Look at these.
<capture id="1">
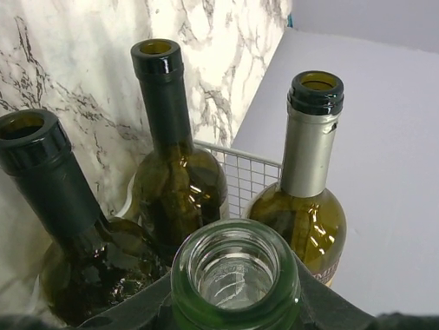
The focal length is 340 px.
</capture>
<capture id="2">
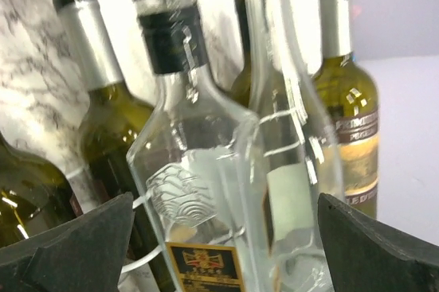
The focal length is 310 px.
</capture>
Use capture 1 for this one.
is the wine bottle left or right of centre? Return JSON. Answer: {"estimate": "left"}
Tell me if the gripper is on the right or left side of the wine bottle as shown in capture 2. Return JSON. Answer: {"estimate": "left"}
